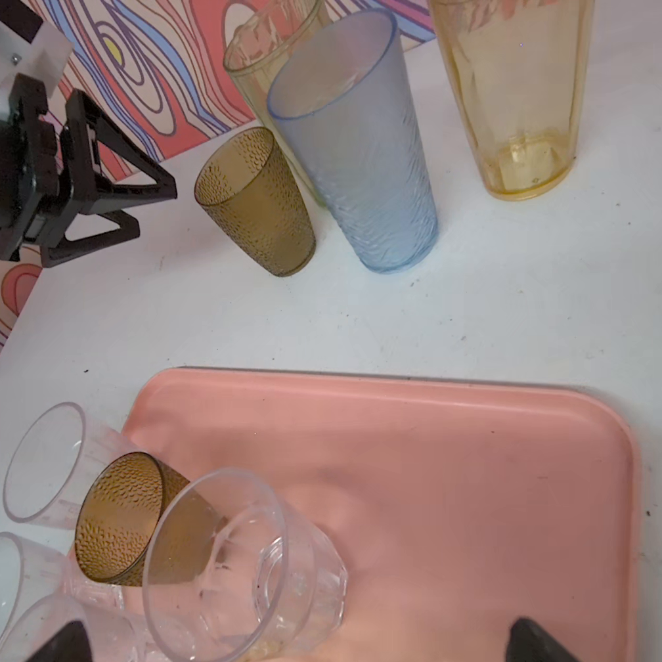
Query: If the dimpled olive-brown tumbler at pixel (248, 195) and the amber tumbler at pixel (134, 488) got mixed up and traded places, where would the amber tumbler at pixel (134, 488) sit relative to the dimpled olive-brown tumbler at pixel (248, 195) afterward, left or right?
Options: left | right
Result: right
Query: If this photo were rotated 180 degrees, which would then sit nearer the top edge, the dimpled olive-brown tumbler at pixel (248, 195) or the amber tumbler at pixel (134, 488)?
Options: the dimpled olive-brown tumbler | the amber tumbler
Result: the amber tumbler
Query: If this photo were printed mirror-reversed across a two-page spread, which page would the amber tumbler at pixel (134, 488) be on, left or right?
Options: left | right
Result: right
